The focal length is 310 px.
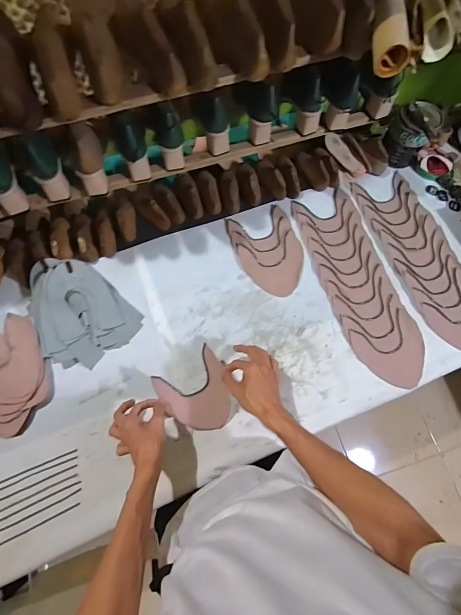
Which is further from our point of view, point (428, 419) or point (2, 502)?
point (428, 419)

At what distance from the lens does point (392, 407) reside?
1419 millimetres

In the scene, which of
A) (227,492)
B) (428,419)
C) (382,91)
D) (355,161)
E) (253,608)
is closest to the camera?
(253,608)

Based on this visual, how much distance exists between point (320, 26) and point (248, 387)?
668 mm

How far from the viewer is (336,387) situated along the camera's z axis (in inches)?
27.33

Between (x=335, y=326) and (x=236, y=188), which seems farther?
(x=236, y=188)

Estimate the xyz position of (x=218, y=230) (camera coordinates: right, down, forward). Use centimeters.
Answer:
(-3.2, -20.3, 80.3)

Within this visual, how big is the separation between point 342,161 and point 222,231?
421mm

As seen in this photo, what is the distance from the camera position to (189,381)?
702 millimetres

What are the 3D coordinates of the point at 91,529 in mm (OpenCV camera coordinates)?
(-268, 427, 588)

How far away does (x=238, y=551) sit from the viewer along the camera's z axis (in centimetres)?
32.4

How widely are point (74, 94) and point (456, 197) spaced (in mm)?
946

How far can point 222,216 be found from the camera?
0.81 m

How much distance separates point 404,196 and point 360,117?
0.24m

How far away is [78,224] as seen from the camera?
790mm

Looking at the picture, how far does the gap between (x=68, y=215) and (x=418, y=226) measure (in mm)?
955

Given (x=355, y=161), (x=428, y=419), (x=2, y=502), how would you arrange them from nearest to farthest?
(x=2, y=502) < (x=355, y=161) < (x=428, y=419)

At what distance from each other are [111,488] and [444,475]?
1438mm

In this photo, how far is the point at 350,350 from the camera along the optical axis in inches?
28.13

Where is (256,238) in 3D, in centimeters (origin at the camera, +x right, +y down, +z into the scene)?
(6.8, -18.0, 79.8)

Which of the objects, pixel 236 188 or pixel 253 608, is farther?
pixel 236 188

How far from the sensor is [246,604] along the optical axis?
245 mm

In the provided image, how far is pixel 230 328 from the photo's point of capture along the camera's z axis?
0.74 metres
